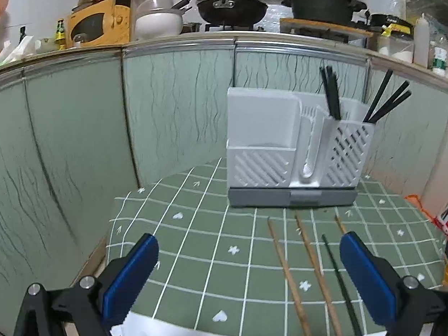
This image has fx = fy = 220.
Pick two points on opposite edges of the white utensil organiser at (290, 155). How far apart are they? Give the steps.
Physical size ≈ 19.5 cm
Opposite edges: (299, 205), (301, 92)
Apparent size = sqrt((301 - 299)^2 + (205 - 92)^2) = 113 px
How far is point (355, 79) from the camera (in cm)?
62.3
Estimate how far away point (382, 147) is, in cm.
70.9
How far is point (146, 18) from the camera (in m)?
0.579
